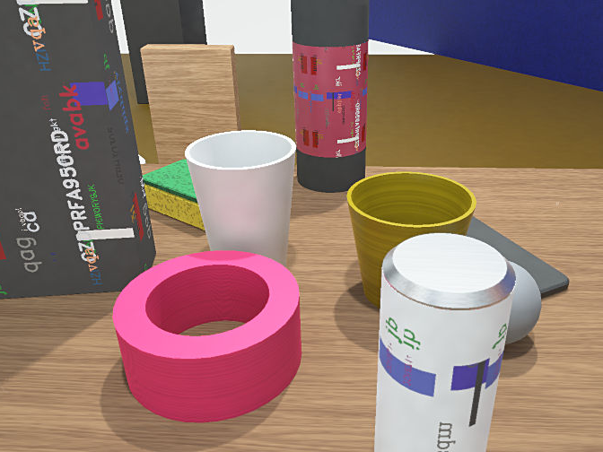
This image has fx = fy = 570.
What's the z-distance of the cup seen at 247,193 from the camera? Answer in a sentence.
The estimated depth of the cup seen at 247,193 from the camera is 15.6 in.
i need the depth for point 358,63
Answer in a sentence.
The distance between the camera and point 358,63 comes out to 21.5 in.
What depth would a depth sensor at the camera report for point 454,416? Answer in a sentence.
In this image, the depth of point 454,416 is roughly 9.0 in.
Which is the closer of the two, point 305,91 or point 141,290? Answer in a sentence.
Of point 305,91 and point 141,290, the lower depth value goes to point 141,290.
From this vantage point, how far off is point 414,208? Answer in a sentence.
Looking through the camera, point 414,208 is about 17.5 in away.
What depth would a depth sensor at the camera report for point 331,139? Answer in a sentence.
Point 331,139 sits 22.5 in from the camera.
